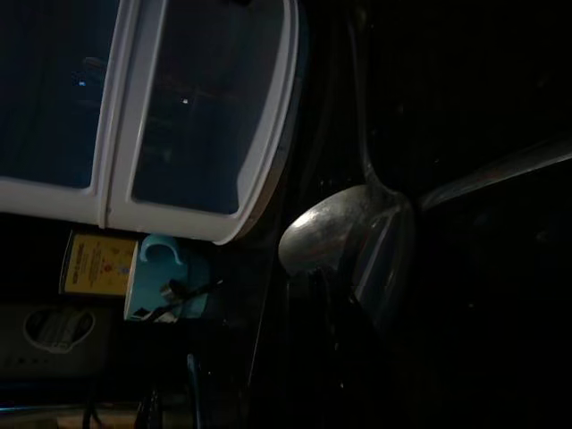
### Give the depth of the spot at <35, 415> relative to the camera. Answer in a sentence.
Along the camera's viewing axis, the spot at <35, 415> is 39.4 centimeters out.

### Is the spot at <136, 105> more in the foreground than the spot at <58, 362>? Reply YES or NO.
YES

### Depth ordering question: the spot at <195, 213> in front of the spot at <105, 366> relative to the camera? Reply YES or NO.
YES

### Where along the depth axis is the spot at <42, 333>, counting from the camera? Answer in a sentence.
The spot at <42, 333> lies at roughly 42.9 centimeters from the camera.

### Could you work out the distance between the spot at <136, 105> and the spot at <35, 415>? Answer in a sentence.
The direct distance between the spot at <136, 105> and the spot at <35, 415> works out to 38.1 centimeters.

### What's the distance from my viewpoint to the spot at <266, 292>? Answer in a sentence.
The picture puts the spot at <266, 292> at a depth of 26.2 centimeters.

